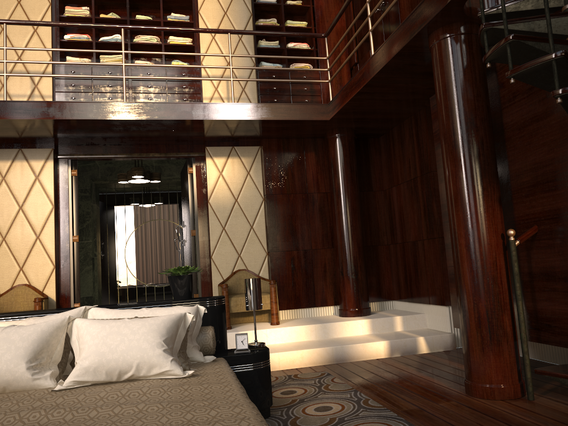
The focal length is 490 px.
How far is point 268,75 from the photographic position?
18.2 feet

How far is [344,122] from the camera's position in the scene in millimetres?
4889

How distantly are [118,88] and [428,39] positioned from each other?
131 inches

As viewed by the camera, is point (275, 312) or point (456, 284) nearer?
point (456, 284)

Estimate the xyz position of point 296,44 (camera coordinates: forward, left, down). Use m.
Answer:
(5.77, -0.15, -1.98)

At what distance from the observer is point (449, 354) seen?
409cm

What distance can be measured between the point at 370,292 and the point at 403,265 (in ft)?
1.60

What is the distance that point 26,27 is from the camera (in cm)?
497

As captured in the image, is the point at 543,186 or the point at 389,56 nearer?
the point at 543,186

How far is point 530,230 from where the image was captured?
2.80 m

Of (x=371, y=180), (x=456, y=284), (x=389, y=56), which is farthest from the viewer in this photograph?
(x=371, y=180)

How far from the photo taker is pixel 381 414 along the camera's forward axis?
260 centimetres

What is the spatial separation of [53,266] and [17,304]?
455 mm

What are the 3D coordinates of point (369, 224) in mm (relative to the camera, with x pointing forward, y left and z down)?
(5433, -946, 132)

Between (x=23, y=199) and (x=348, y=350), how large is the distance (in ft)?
11.1

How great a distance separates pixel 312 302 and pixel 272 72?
2588 millimetres

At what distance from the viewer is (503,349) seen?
2.75 meters

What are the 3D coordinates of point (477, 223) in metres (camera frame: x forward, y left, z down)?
(2.84, -1.12, 0.06)

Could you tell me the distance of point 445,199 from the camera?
3.72 meters

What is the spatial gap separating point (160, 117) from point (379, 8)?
2.48 m

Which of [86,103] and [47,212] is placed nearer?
[86,103]

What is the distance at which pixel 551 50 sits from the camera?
2191mm

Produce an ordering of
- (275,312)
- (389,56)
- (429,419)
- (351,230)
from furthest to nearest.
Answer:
(351,230) → (275,312) → (389,56) → (429,419)
